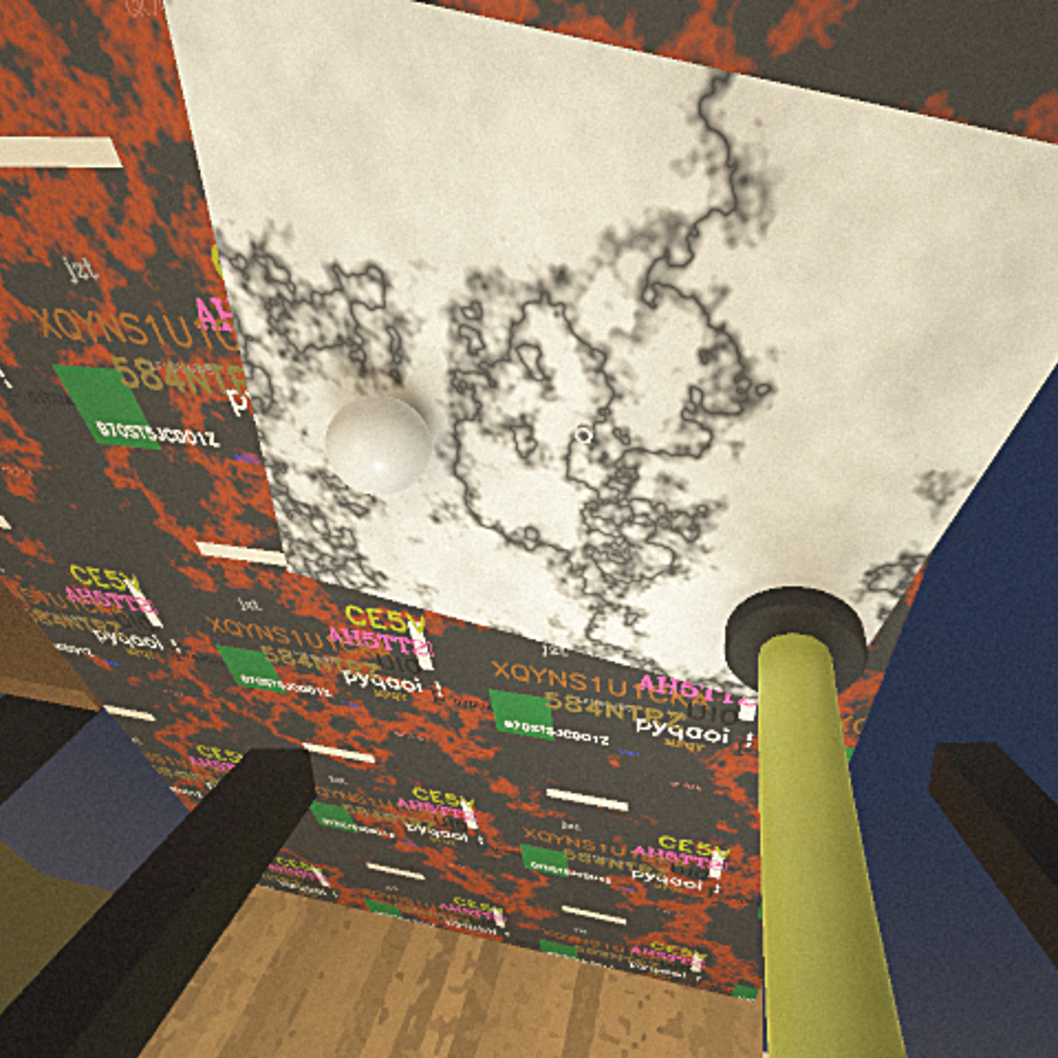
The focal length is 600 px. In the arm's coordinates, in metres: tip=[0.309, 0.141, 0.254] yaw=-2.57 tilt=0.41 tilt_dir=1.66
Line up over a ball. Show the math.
Ball: at (378, 444)
Going straight down, the gripper lands at: (712, 325)
Offset right in the picture ≈ -0.166 m
Offset up in the picture ≈ -0.053 m
Picture right, in the arm's axes = (cos(yaw), sin(yaw)) = (cos(-2.57), sin(-2.57)) = (-0.841, -0.541)
Picture up, in the arm's axes = (-sin(yaw), cos(yaw)) = (0.541, -0.841)
Move = offset right × picture right + offset up × picture up = -0.166 × (-0.841, -0.541) + (-0.053) × (0.541, -0.841) = (0.111, 0.134) m
Target = tip + move = (0.309, 0.141) + (0.111, 0.134) = (0.420, 0.275) m
Distance to move = √(0.111² + 0.134²) = 0.174 m
Lined up already (within 0.02 m)? 0.174 ≥ 0.02, so no
